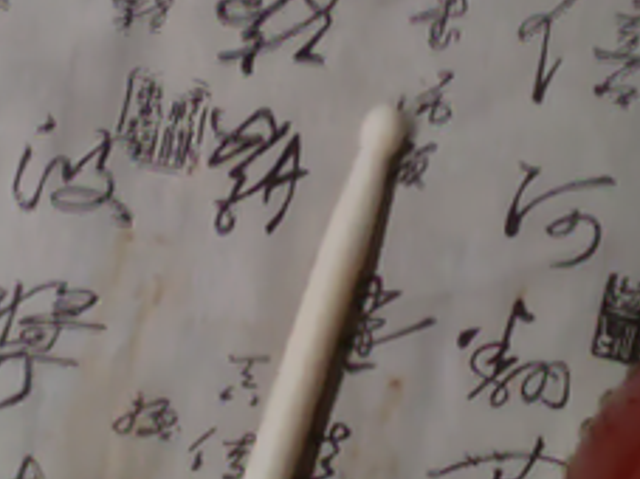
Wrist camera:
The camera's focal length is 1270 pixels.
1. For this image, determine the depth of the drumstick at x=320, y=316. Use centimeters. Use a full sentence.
The drumstick at x=320, y=316 has a depth from the camera of 41.1 centimeters.
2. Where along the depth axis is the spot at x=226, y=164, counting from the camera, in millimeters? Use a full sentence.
Relative to the camera, the spot at x=226, y=164 sits at a depth of 414 millimeters.
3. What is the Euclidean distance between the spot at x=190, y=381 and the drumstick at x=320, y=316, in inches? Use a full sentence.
A straight line from the spot at x=190, y=381 to the drumstick at x=320, y=316 would be 1.9 inches long.
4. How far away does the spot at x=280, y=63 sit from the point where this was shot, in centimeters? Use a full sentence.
Relative to the camera, the spot at x=280, y=63 sits at a depth of 41.7 centimeters.
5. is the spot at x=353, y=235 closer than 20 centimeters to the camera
No
